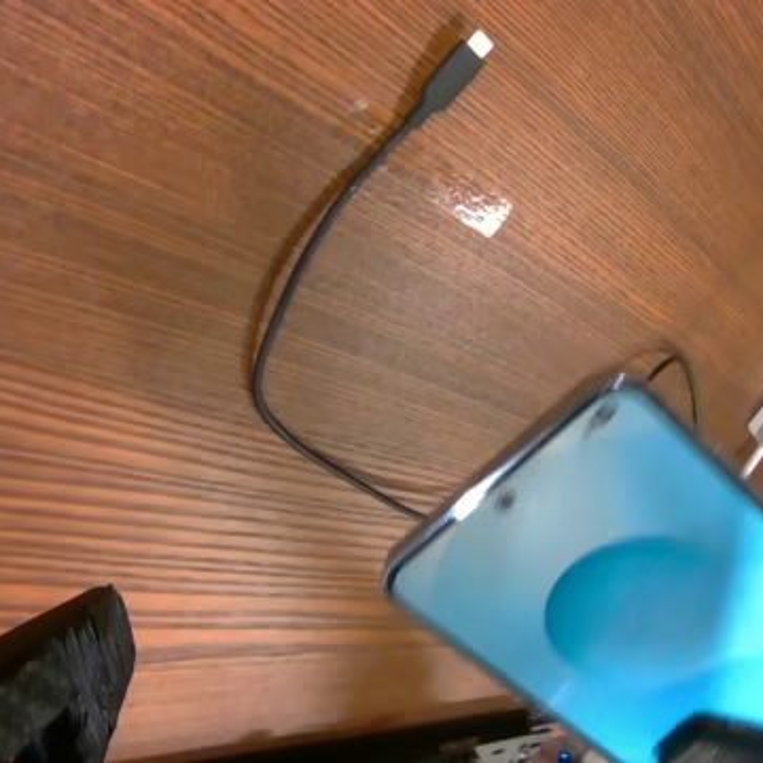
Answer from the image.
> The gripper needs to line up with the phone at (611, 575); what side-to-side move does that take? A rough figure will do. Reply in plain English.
Looks like 1 inch right.
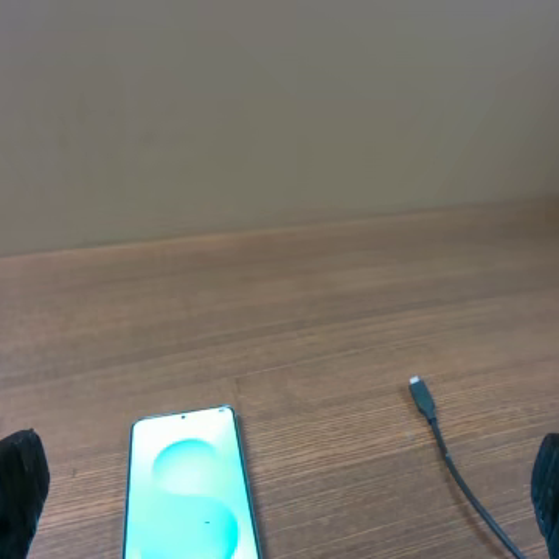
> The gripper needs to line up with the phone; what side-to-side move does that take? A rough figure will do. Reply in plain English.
Looks like 2 inches left.
